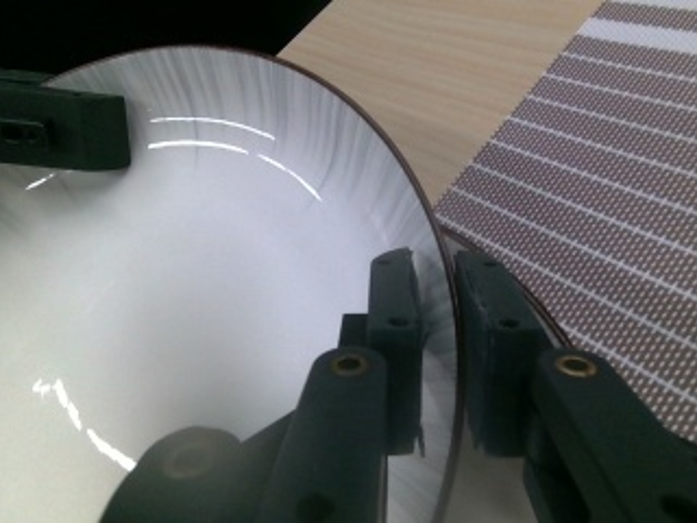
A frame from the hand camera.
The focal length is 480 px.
### Estimate depth: pixel <234, 125>.
(a) 326 millimetres
(b) 150 millimetres
b

### From the camera, how far is pixel <560, 467>?
(a) 128 millimetres
(b) 260 millimetres
(c) 63 millimetres
c

### How far from the camera would you say pixel <238, 395> is?
(a) 78 millimetres
(b) 39 millimetres
(c) 157 millimetres
c

